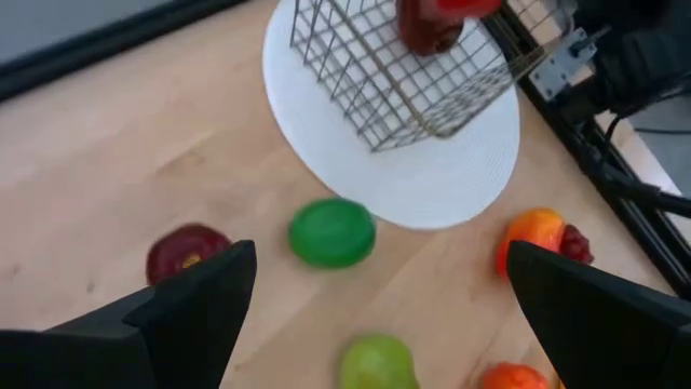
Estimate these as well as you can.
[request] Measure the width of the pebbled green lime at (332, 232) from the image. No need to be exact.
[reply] The estimated width of the pebbled green lime at (332, 232) is 3 inches.
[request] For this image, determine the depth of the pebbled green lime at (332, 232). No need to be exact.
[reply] The pebbled green lime at (332, 232) appears at a camera distance of 12 inches.
